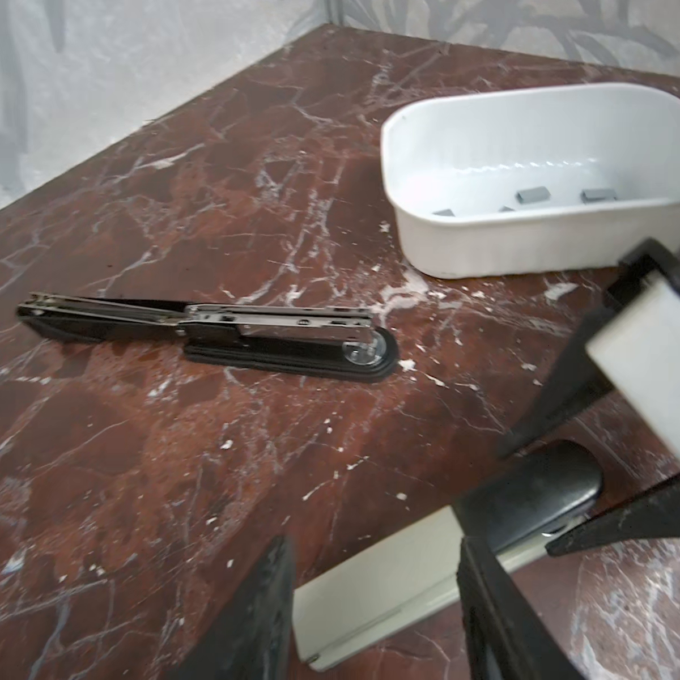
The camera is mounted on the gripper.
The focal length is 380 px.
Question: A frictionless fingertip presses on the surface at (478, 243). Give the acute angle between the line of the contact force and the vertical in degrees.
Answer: 82

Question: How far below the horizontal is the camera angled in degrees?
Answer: 52

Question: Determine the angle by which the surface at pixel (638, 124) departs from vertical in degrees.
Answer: 19

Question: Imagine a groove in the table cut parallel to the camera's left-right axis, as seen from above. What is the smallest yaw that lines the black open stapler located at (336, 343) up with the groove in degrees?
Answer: 13

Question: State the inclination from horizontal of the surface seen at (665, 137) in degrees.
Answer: 75

